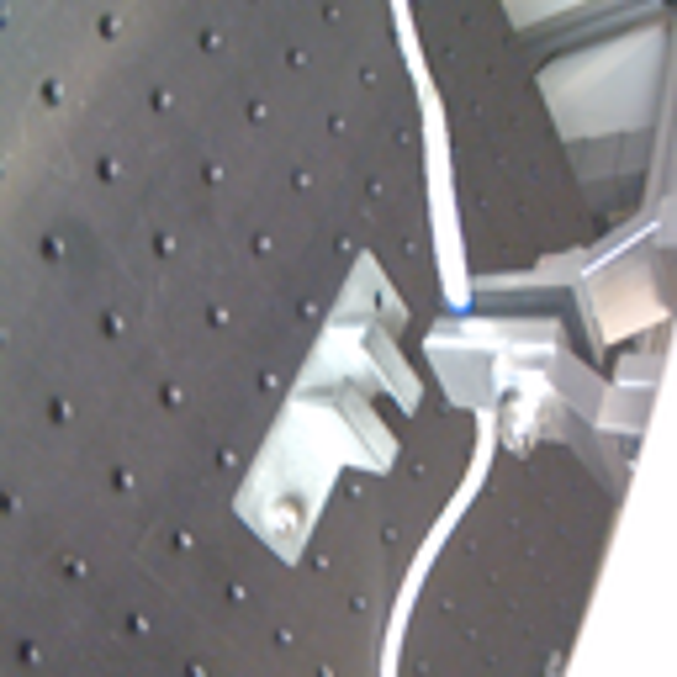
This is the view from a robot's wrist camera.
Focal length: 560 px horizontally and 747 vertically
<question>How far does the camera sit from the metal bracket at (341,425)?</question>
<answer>7 inches.</answer>
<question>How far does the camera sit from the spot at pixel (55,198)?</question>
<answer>6 inches.</answer>
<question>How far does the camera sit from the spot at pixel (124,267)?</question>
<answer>6 inches.</answer>
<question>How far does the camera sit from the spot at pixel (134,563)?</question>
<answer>6 inches.</answer>
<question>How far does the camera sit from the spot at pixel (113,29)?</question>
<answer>6 inches.</answer>
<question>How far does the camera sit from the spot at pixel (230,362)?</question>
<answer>7 inches.</answer>
